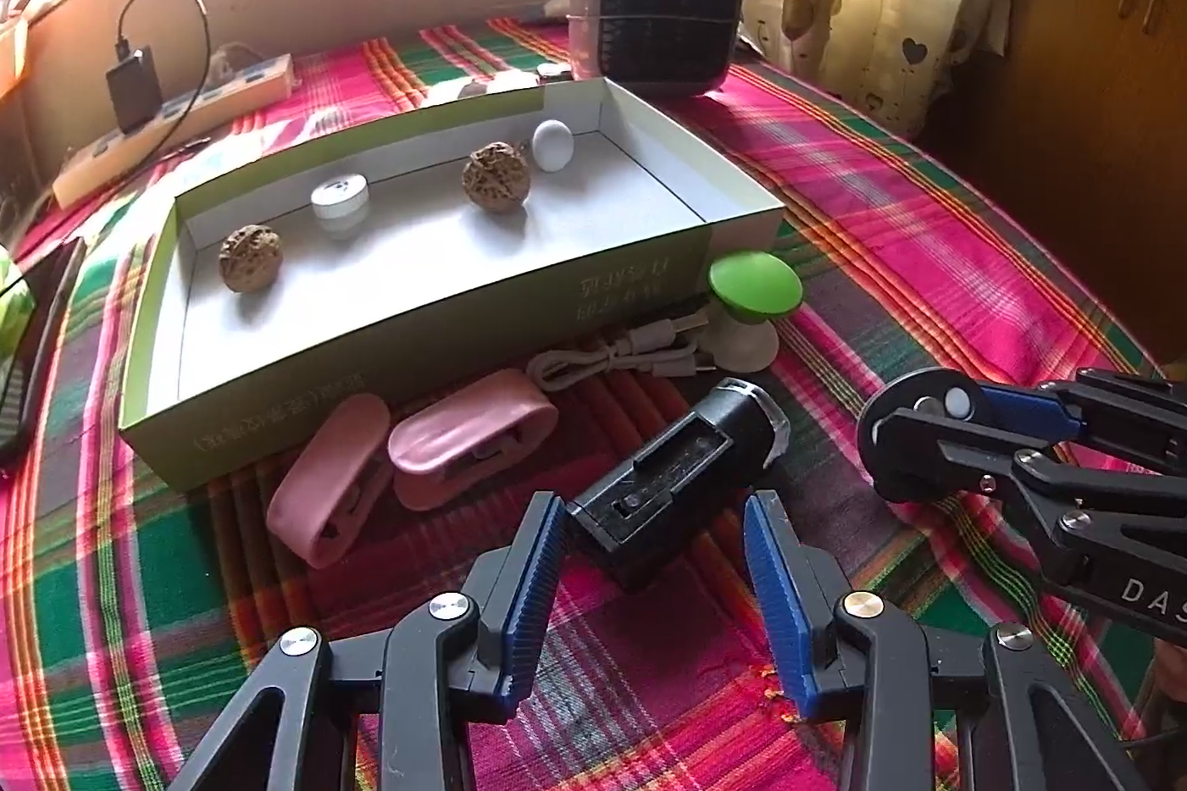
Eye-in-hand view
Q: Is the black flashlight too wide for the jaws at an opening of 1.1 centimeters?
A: yep
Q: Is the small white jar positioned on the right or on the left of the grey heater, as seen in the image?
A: left
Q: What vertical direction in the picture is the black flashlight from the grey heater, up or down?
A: down
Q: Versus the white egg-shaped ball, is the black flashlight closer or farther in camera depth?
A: closer
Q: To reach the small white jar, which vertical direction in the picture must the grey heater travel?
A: down
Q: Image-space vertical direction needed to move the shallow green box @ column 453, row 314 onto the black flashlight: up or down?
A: down
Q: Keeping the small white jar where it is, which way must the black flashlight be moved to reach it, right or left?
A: left
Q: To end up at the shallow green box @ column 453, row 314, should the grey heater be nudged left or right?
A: left
